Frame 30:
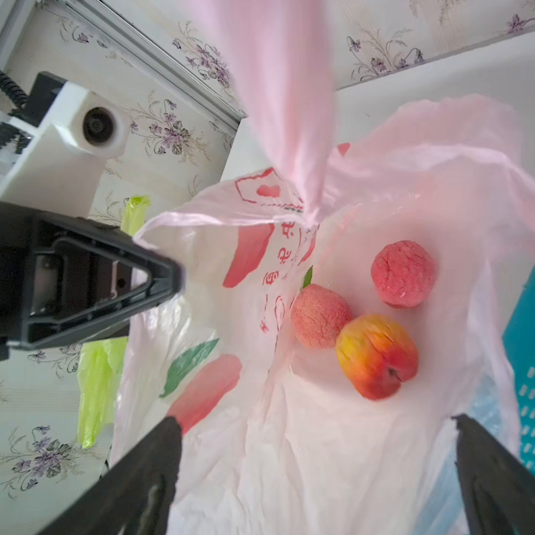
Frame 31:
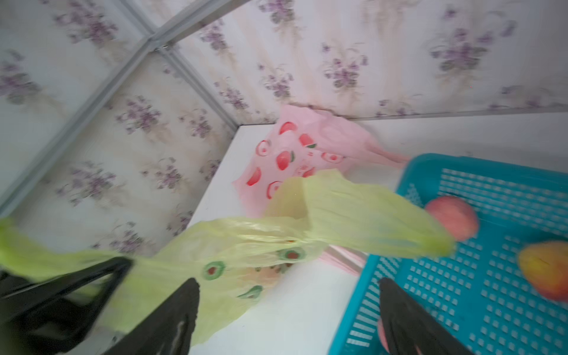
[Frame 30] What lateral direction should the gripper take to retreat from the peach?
left

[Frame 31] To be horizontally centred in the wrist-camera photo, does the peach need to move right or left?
left

